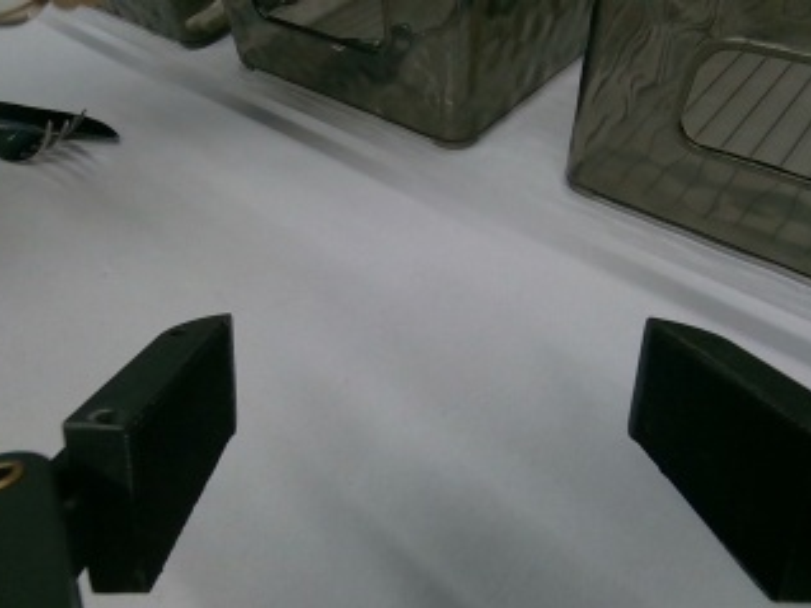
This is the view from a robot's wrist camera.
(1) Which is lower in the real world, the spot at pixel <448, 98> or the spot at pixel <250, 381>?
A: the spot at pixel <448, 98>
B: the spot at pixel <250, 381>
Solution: B
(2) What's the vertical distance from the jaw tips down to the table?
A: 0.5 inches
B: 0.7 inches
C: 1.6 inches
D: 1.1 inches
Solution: C
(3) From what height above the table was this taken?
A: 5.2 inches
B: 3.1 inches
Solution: A
